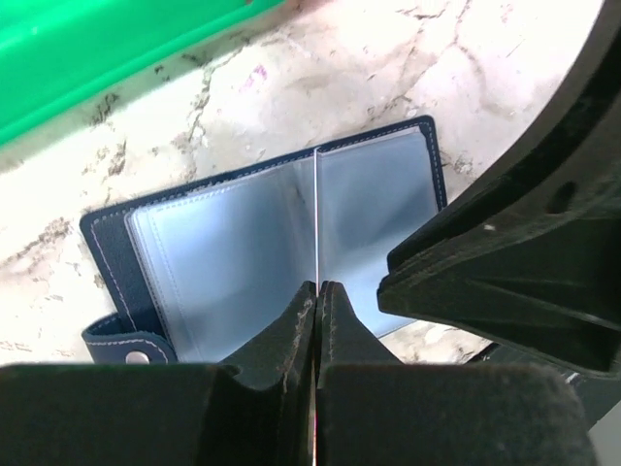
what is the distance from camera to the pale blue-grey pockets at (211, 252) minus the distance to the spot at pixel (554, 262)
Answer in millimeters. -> 57
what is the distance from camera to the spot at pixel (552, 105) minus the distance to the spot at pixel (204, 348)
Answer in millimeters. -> -58
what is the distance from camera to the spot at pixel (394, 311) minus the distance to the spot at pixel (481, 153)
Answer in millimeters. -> -67
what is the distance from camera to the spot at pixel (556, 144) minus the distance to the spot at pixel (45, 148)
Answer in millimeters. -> -38
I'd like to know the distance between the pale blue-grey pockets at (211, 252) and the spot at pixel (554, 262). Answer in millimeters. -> 126
